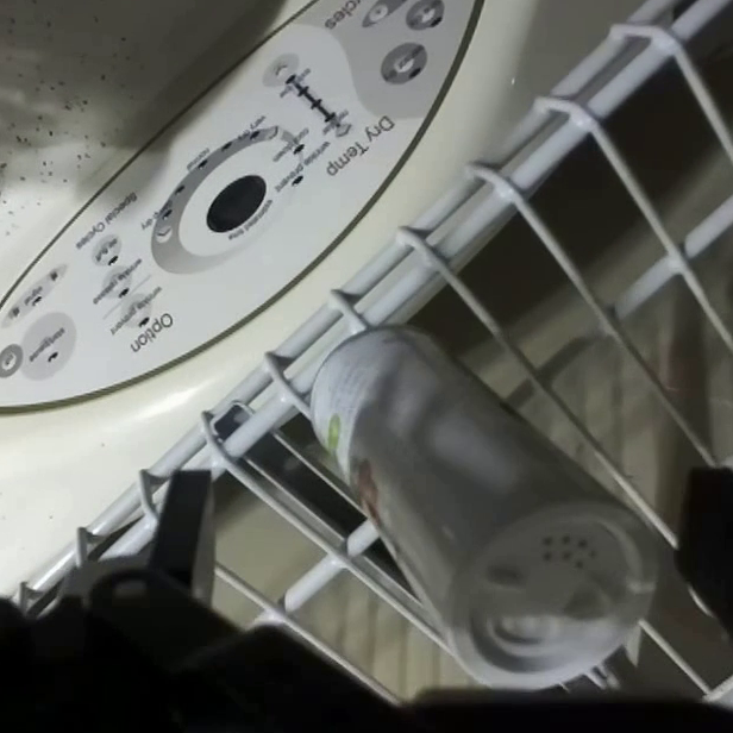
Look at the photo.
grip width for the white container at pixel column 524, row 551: 37 mm.
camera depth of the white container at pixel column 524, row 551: 146 mm.
